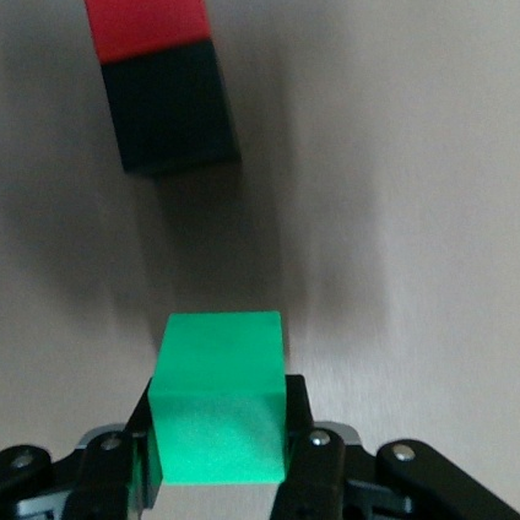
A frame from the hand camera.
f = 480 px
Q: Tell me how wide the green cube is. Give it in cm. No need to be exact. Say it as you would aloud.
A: Four centimetres
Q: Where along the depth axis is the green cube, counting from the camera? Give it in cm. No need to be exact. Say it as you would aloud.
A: Twelve centimetres
